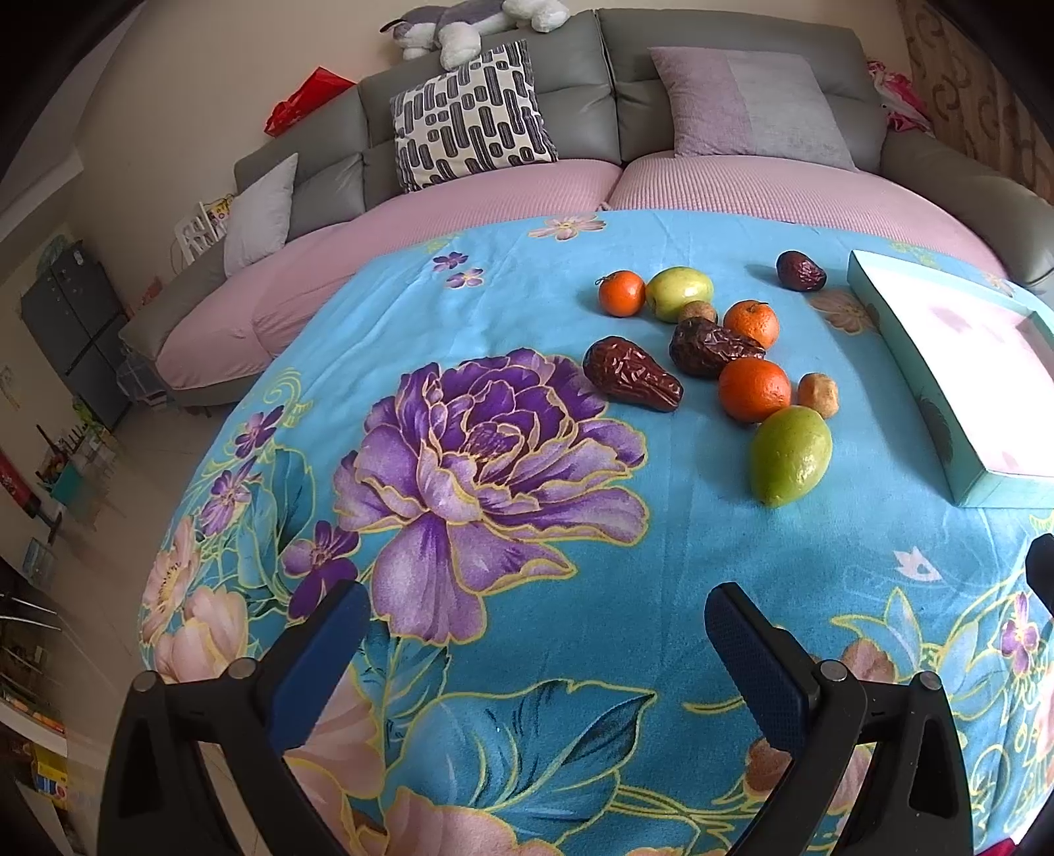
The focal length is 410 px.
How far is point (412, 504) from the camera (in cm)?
20.3
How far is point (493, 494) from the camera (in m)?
0.20
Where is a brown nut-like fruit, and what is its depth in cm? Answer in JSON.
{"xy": [799, 274], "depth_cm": 24.1}
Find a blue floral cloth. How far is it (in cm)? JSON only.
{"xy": [535, 693], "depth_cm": 13.1}
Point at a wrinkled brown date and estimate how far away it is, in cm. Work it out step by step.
Location: (620, 367)
Endpoints: (588, 349), (678, 405)
Size in pixels = √((678 − 588)² + (405 − 349)²) = 106 px
Real size ≈ 5.5 cm
Depth = focal length × real size / size in pixels = 410 × 5.5 / 106 = 21.3 cm
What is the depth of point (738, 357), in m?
0.20
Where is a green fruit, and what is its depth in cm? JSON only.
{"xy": [792, 444], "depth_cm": 14.5}
